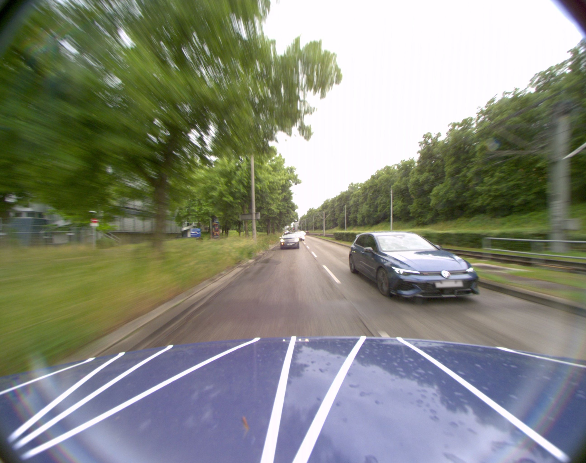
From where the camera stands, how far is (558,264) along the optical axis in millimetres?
7807

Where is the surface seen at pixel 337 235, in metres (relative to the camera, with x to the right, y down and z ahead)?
(6.21, 0.23, 29.48)

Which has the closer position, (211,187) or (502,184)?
(211,187)

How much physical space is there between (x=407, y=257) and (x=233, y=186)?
1426 cm

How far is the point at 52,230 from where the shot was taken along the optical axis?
71.5ft

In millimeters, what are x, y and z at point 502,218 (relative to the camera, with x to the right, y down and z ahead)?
(27185, -2015, 26922)

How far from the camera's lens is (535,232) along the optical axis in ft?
32.9

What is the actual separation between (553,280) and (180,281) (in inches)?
363

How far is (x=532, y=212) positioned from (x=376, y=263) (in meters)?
32.5

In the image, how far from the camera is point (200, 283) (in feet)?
17.2

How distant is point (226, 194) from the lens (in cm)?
1483

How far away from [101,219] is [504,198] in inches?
1540

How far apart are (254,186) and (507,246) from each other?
16.1 m

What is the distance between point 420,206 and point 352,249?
1653 inches

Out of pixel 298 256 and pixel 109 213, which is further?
pixel 298 256

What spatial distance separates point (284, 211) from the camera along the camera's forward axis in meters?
26.6

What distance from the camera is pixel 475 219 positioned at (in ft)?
101

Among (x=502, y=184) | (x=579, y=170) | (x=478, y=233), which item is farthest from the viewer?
(x=502, y=184)

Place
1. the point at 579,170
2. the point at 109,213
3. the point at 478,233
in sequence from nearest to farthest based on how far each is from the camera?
the point at 109,213
the point at 478,233
the point at 579,170

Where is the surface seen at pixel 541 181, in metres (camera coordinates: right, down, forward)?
(29.12, -6.12, 24.22)

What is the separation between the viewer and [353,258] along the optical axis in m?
6.84

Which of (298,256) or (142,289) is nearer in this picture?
(142,289)

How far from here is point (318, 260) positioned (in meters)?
10.6
